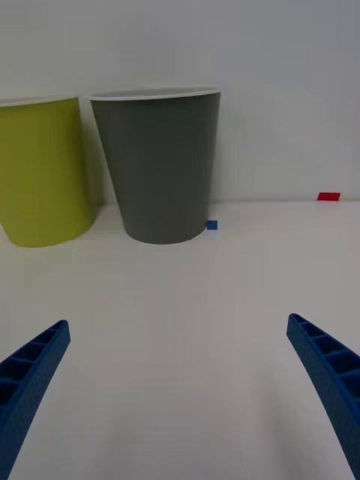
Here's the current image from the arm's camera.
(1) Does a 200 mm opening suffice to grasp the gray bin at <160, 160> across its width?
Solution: Yes
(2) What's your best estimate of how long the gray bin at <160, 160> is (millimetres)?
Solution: 283 mm
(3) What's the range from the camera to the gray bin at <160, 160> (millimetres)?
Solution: 415 mm
